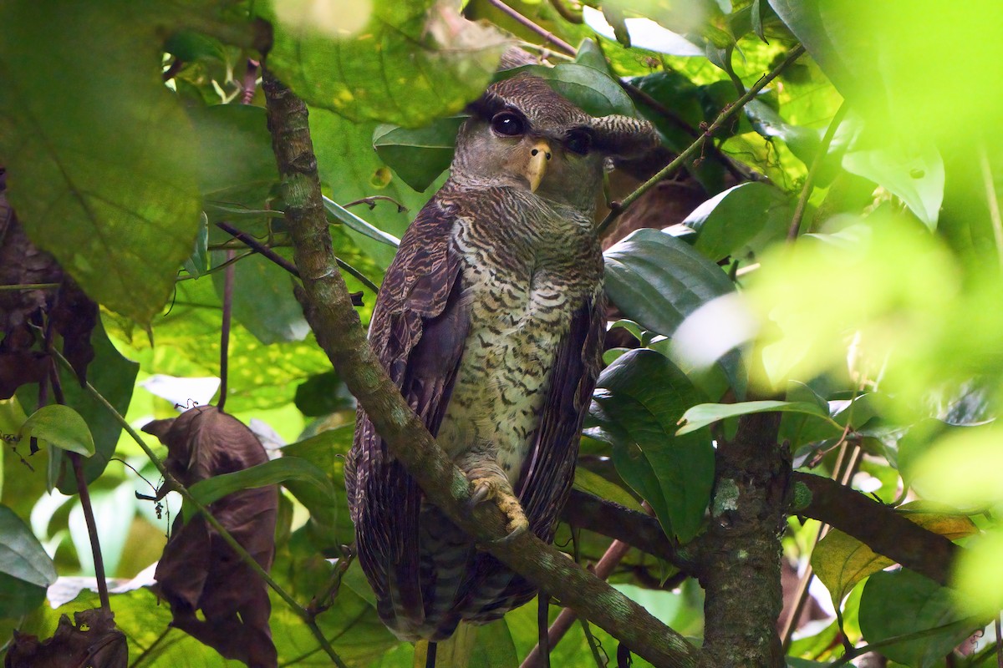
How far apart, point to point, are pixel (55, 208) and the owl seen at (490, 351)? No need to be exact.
approximately 0.46 metres
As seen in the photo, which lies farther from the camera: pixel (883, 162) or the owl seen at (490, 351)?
the owl seen at (490, 351)
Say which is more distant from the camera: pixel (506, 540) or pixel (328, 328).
pixel (506, 540)
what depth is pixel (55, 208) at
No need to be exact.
approximately 0.54 metres
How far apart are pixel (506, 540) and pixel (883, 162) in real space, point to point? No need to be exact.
approximately 0.32 metres
